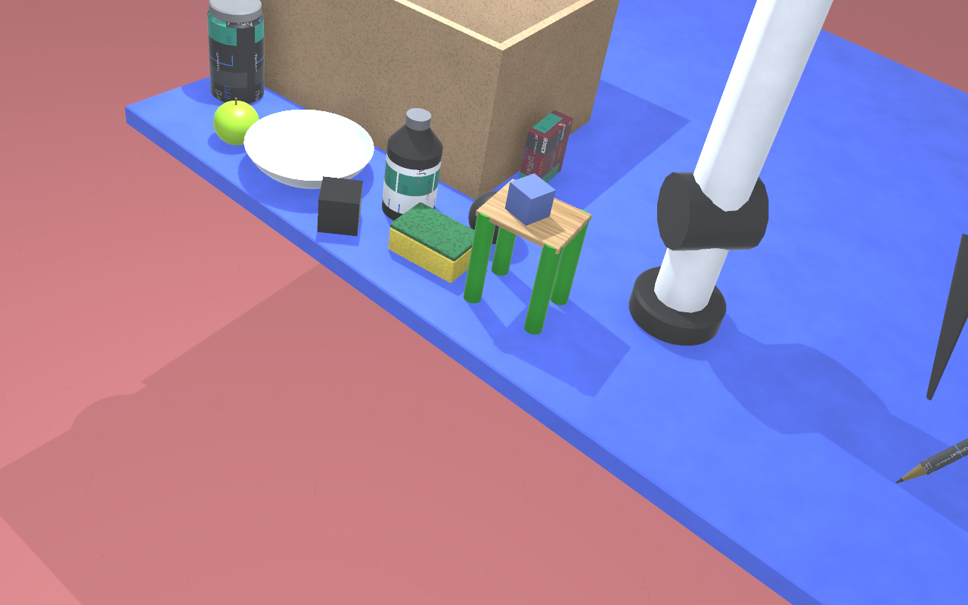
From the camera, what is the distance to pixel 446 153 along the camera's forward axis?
1.30 meters

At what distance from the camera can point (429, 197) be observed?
4.046 ft

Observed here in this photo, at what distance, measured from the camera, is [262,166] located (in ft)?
4.02

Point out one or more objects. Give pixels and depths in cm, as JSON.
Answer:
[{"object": "block", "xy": [529, 199], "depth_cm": 104.4}]

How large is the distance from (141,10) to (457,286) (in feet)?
8.57

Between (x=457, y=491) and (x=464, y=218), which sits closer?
(x=464, y=218)

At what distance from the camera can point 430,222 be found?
3.900ft

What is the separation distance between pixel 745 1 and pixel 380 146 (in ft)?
3.13

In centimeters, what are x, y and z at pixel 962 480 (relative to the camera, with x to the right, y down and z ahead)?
(51.2, 19.1, 105.1)

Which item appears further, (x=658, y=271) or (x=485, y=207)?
(x=658, y=271)

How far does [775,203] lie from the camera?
55.43 inches

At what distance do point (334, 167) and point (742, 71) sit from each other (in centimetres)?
57.8

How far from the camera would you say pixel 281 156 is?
1310 mm

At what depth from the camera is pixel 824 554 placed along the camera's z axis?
3.121 ft

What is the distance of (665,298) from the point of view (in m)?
1.14

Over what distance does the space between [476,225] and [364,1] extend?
371mm

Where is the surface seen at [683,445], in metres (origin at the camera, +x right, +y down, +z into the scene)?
(0.209, 0.150, 1.032)

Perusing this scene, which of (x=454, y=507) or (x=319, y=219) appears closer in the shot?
(x=319, y=219)
